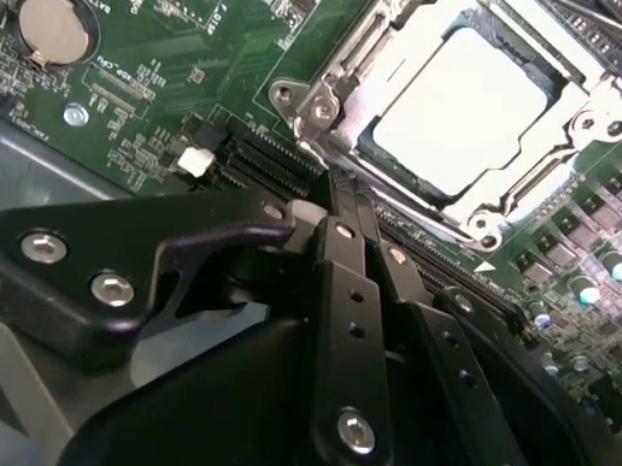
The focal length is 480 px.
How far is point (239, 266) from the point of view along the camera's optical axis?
0.351 ft

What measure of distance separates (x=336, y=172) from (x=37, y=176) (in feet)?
0.321

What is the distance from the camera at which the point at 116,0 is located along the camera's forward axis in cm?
13.8

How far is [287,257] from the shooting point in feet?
0.362

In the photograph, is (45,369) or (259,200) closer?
(45,369)

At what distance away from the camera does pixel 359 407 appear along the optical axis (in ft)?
0.220

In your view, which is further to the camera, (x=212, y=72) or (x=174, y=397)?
(x=212, y=72)

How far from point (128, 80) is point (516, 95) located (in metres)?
0.121

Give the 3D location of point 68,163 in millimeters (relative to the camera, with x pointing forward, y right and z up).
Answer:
(164, -84, 24)

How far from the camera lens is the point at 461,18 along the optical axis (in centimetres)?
13.4

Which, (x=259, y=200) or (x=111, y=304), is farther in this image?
(x=259, y=200)

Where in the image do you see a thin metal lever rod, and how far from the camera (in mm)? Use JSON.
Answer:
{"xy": [585, 10], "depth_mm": 135}

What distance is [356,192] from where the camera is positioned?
14.9cm

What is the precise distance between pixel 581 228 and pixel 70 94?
0.180 metres

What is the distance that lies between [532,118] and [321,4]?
0.074 m

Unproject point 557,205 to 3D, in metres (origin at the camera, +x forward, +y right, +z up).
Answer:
(0.172, 0.089, 0.010)

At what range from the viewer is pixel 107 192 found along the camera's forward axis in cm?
16.8

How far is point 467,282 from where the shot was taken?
18.8 centimetres

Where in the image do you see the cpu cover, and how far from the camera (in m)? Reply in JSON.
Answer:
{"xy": [348, 64], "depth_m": 0.140}
